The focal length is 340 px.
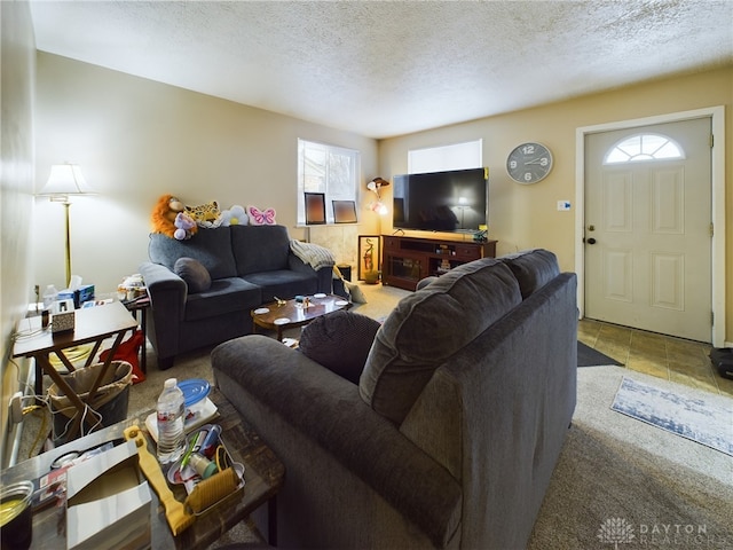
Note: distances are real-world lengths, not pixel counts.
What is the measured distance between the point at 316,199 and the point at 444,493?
14.7 feet

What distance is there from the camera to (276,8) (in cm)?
210

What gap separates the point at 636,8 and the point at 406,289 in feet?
11.7

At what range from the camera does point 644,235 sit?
3.33 meters

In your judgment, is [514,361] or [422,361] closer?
[422,361]

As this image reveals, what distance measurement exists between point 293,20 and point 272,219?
7.38 feet

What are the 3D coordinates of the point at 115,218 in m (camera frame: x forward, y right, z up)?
(3.11, -2.32, 0.52)

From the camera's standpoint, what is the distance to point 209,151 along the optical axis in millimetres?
3658

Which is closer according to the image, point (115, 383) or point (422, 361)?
point (422, 361)

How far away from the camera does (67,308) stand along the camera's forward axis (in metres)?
1.64

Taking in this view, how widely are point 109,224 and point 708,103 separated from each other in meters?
5.42

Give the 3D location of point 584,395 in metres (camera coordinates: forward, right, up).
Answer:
(2.19, 1.41, -0.78)

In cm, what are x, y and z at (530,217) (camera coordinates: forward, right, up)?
(402, 196, 69)

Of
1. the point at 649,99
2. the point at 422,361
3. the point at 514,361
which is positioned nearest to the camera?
the point at 422,361

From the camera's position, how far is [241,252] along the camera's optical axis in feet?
11.8

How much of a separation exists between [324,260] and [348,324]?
253cm

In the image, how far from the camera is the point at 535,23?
2.25 metres

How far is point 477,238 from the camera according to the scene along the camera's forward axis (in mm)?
4277

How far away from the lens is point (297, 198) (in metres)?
4.55

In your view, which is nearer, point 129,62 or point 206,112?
point 129,62

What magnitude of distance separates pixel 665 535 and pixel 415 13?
2.88 m

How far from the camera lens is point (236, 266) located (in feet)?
11.6

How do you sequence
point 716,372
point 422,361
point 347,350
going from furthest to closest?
point 716,372
point 347,350
point 422,361
